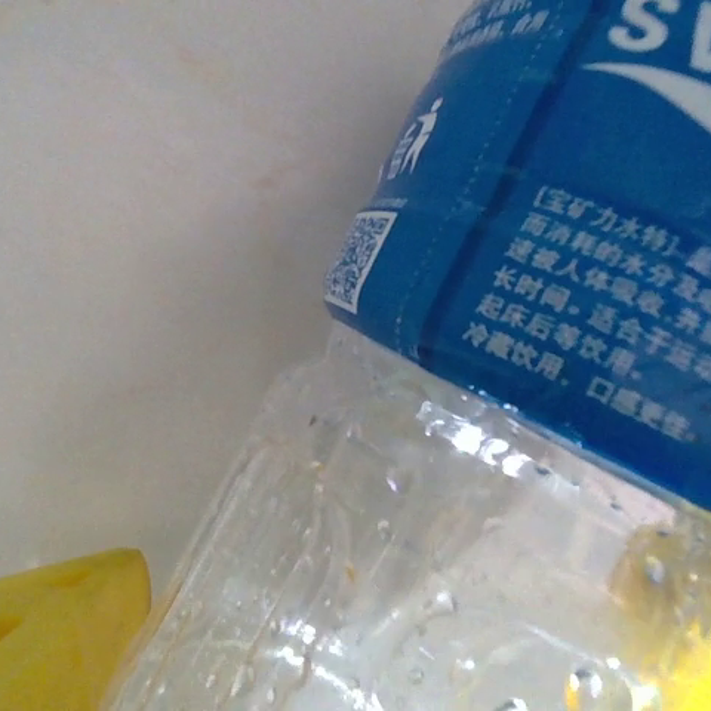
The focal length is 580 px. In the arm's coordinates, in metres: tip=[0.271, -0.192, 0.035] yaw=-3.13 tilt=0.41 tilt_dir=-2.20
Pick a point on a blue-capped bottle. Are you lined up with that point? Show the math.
Blue-capped bottle: at (571, 391)
Going straight down, the gripper lands at: (376, 571)
Gap right in the picture ~ 0.011 m
Gap up in the picture ~ 0.036 m
Picture right, in the arm's axes = (cos(yaw), sin(yaw)) = (cos(-3.13), sin(-3.13)) = (-1.000, -0.012)
Picture up, in the arm's axes = (-sin(yaw), cos(yaw)) = (0.012, -1.000)
Move = gap right * picture right + gap up * picture up = 0.011 * (-1.000, -0.012) + 0.036 * (0.012, -1.000) = (-0.011, -0.036) m
New position = tip + move = (0.271, -0.192) + (-0.011, -0.036) = (0.260, -0.228) m
Distance to move = sqrt((-0.011)**2 + (-0.036)**2) = 0.038 m
Lined up (within 0.02 m)? 0.038 >= 0.02, so no
